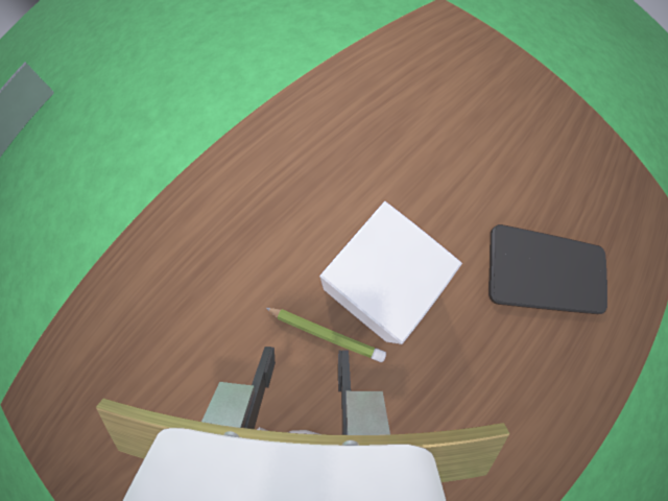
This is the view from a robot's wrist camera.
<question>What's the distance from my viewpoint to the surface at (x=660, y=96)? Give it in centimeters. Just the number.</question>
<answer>114.2</answer>
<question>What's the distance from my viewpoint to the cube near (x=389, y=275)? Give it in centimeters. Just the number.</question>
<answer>18.7</answer>
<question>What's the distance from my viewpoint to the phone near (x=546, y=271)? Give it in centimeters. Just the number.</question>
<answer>24.1</answer>
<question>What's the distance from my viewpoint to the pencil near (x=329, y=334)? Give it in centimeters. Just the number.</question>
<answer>23.1</answer>
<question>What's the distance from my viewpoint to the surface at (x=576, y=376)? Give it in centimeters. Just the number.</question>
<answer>22.3</answer>
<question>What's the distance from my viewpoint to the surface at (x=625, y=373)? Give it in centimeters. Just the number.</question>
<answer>22.0</answer>
